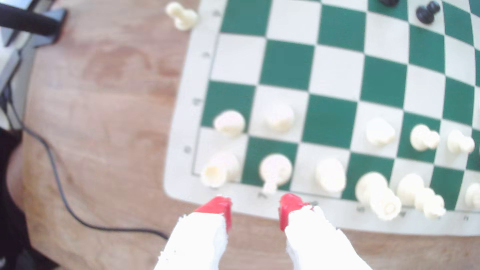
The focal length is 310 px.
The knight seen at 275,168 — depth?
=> Roughly 8.3 inches.
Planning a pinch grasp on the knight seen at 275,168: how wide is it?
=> Roughly 0.9 inches.
